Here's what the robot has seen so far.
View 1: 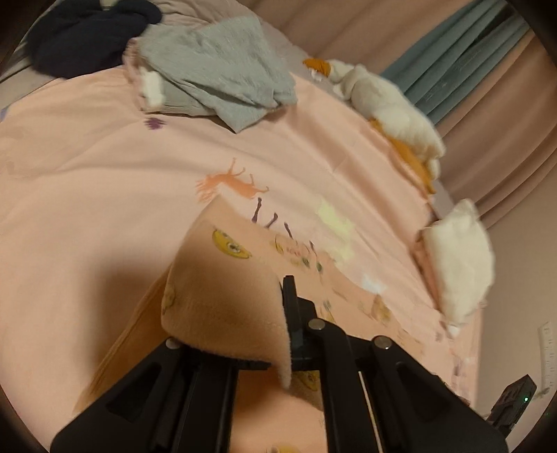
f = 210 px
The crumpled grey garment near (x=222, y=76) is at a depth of 9.3 inches.
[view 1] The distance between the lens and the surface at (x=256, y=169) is 9.7 inches.
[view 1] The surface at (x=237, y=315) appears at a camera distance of 3.0 inches.
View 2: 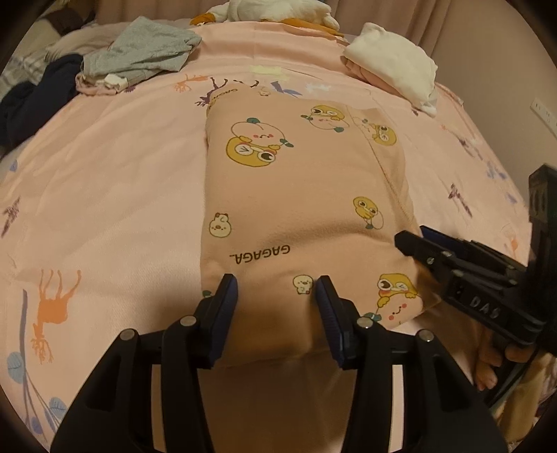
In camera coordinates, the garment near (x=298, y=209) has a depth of 5.0 inches.
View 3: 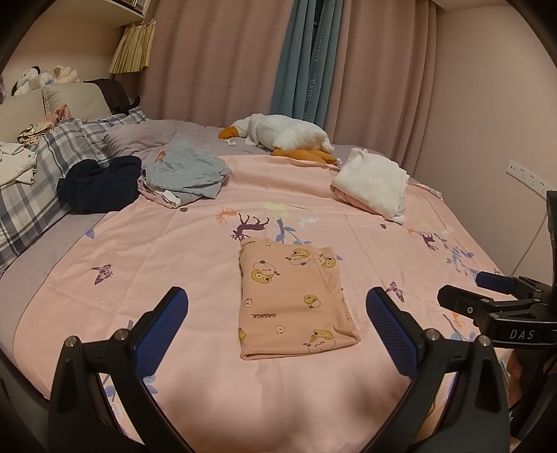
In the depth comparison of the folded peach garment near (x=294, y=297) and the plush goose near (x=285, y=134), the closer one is the folded peach garment.
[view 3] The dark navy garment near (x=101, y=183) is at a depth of 17.7 inches.
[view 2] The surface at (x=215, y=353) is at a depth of 2.7 inches.
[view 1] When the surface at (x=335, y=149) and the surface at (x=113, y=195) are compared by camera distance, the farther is the surface at (x=335, y=149).
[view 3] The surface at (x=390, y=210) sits 26.0 inches from the camera.
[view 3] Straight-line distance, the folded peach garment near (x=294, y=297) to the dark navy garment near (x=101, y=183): 23.7 inches.
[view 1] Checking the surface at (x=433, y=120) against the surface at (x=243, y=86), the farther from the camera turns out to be the surface at (x=433, y=120).
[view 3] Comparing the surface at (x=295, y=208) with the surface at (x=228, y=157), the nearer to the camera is the surface at (x=295, y=208).
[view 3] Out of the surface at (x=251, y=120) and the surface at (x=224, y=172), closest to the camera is the surface at (x=224, y=172).
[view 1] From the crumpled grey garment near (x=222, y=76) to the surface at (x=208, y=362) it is 12.4 inches.
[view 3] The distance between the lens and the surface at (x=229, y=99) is 49.1 inches.
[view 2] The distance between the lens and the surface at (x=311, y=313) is 4.2 inches.
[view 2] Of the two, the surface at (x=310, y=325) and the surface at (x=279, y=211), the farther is the surface at (x=279, y=211).
